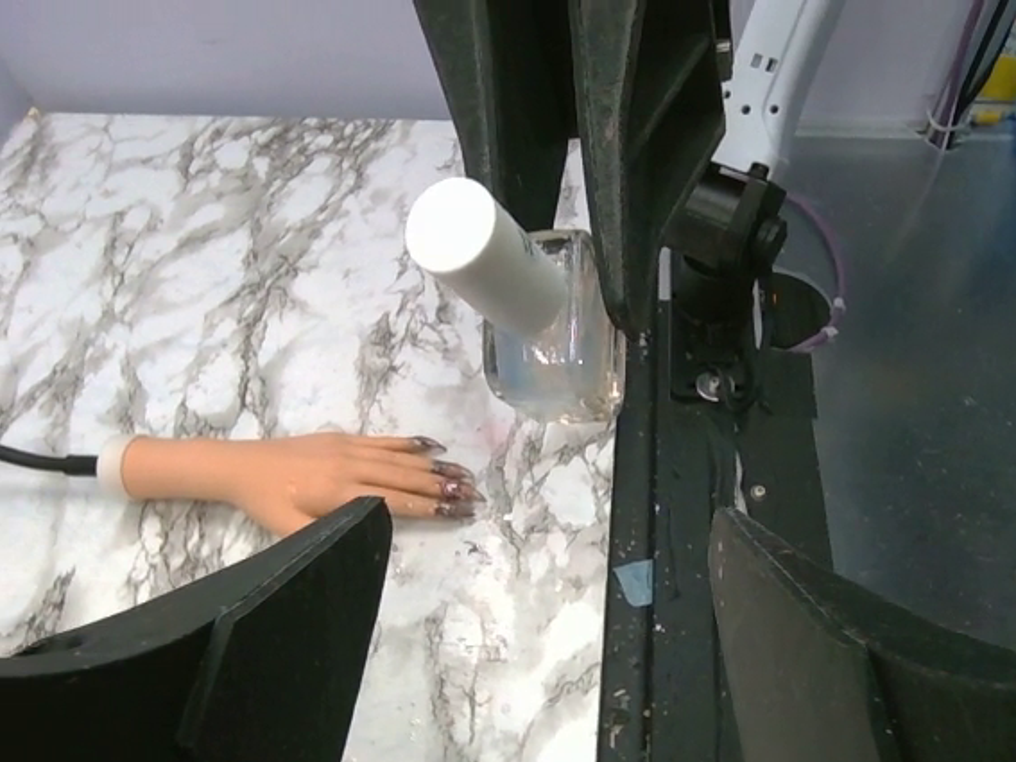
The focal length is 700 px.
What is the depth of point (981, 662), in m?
0.070
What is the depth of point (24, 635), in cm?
46.5
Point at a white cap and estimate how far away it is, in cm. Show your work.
Position in the image: (463, 237)
Opposite edges: (453, 292), (519, 226)
Size in the image = sqrt((519 - 453)^2 + (292 - 226)^2) = 93 px
Real size: about 1.5 cm
Distance from the camera = focal length * real size / size in the image = 700 * 1.5 / 93 = 11.3 cm
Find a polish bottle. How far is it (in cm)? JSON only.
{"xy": [554, 348], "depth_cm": 13.3}
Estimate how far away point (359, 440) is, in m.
0.519
